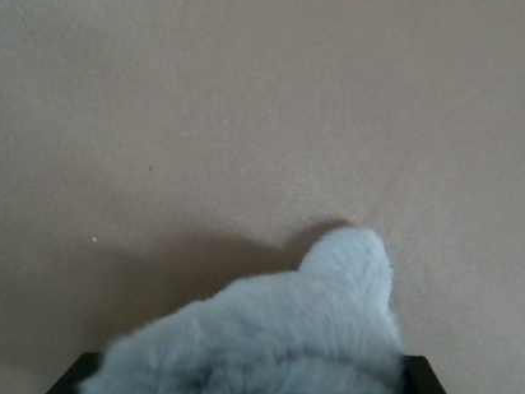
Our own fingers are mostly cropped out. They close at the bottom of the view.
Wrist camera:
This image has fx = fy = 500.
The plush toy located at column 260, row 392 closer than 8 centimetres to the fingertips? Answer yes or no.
Yes
